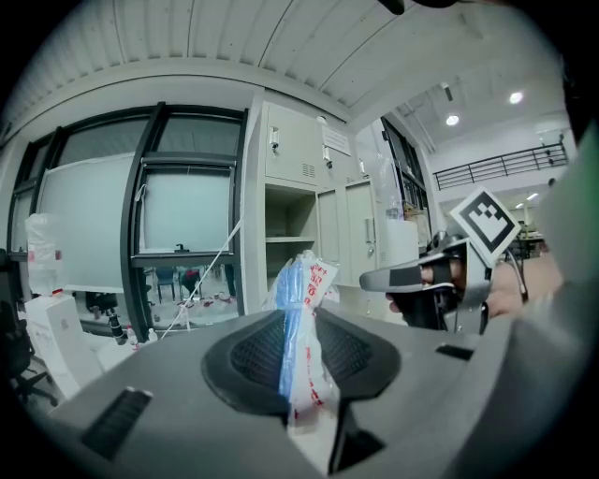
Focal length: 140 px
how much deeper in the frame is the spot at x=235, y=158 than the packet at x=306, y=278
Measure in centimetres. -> 101.2
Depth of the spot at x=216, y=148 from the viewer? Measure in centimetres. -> 116.5
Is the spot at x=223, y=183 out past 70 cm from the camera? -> yes
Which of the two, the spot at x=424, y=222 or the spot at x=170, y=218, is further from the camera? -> spot at x=424, y=222
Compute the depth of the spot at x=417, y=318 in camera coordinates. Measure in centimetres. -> 13.4
